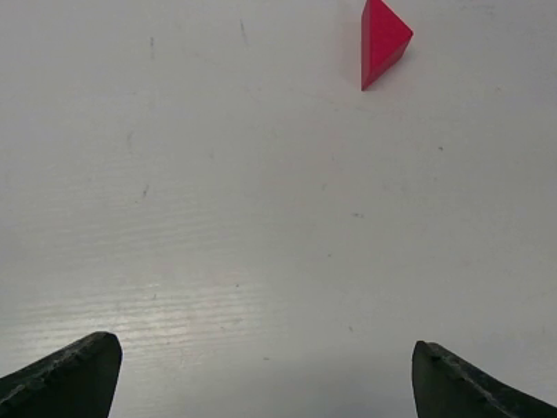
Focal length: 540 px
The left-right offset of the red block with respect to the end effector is 7.1 cm right.
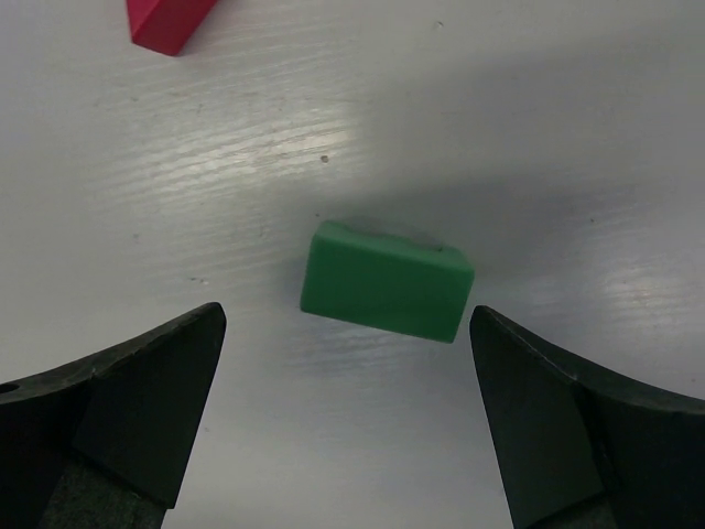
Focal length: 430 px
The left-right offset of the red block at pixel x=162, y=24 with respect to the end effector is 6.1 cm left.
